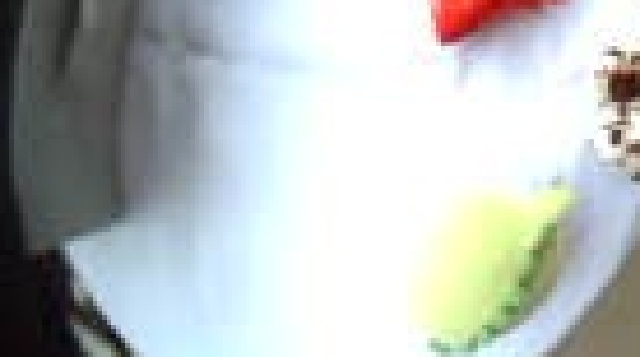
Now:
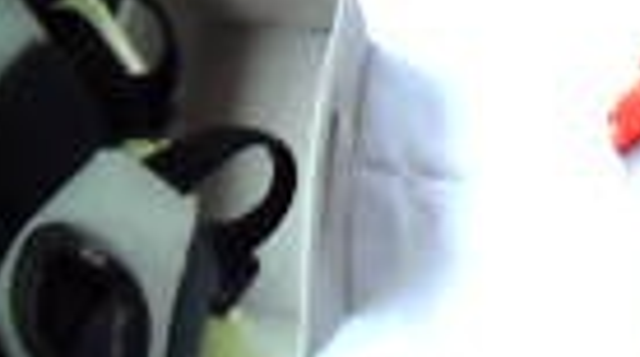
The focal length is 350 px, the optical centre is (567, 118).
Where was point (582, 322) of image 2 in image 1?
[381, 269]
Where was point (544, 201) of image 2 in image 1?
[332, 90]
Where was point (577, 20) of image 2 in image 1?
out of view
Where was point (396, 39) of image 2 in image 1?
out of view
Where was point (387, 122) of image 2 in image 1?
out of view
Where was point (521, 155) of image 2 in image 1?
[308, 23]
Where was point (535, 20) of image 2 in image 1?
out of view
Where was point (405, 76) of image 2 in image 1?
out of view
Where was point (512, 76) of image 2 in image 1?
out of view
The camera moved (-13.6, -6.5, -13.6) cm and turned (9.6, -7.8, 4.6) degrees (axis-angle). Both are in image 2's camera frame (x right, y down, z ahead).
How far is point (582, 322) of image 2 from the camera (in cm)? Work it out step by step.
Match in image 1: (381, 269)
Lens distortion: too large to triangulate
Depth by eye ~ 40.5 cm
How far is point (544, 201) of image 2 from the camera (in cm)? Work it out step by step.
Match in image 1: (332, 90)
Lens distortion: too large to triangulate
Depth by eye ~ 42.5 cm
